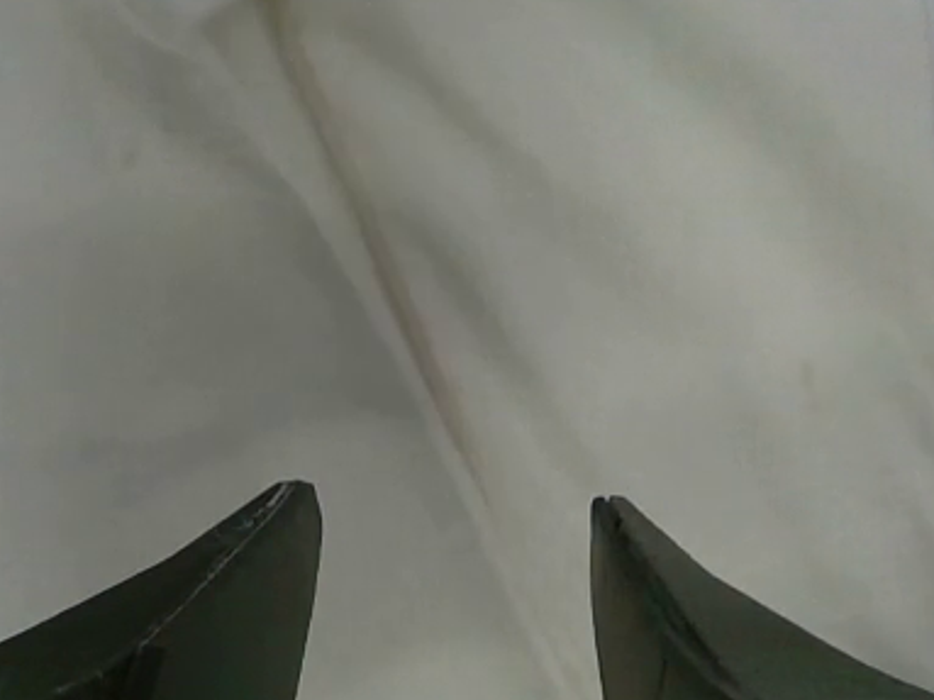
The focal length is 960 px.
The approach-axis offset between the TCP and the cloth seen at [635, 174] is 0.092 meters.
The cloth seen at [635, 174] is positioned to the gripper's right.
